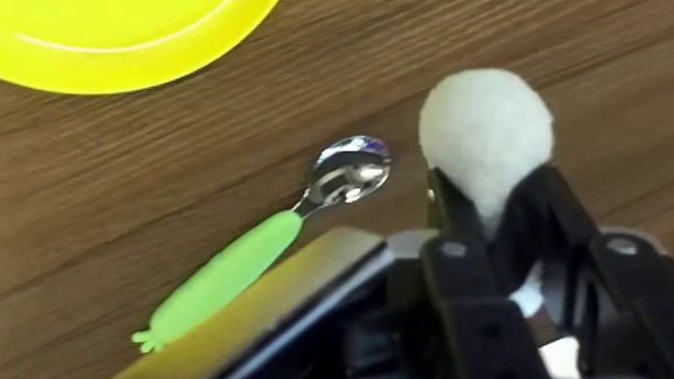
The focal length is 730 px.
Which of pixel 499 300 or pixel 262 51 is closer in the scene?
pixel 499 300

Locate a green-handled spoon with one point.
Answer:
(253, 256)

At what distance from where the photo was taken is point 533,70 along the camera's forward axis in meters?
0.35

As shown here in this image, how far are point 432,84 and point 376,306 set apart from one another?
0.798ft

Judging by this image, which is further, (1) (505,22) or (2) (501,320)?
(1) (505,22)

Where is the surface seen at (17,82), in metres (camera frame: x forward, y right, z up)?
(0.303, -0.129, 0.044)

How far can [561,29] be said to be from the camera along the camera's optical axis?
34.1 cm

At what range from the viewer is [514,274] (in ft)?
0.47

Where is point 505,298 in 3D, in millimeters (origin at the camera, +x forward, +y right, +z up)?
(107, 25, -16)

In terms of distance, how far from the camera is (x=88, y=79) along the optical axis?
0.31 m

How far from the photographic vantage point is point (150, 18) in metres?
0.31

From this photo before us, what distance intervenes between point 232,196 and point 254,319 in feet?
0.81

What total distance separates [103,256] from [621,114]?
26.4 cm

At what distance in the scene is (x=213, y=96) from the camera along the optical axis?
335 mm

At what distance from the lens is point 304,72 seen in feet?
1.10

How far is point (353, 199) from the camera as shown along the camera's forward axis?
1.143 ft

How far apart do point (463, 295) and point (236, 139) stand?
243 mm

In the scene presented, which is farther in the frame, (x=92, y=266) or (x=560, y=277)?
(x=92, y=266)
